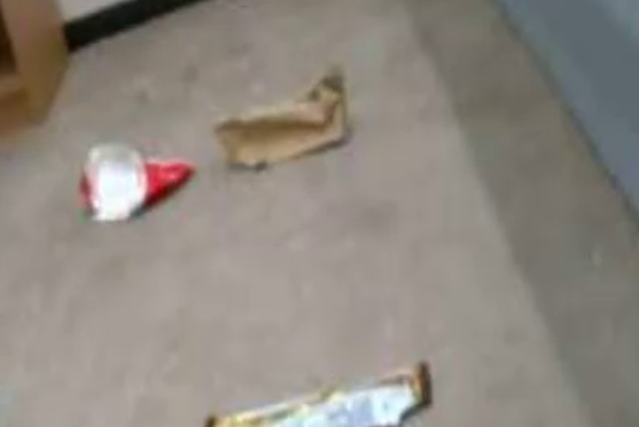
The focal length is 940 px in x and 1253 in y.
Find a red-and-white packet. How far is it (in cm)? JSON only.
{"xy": [121, 183], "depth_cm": 128.1}
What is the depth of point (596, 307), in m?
0.839
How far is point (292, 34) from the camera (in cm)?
161.7
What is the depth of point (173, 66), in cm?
168.7
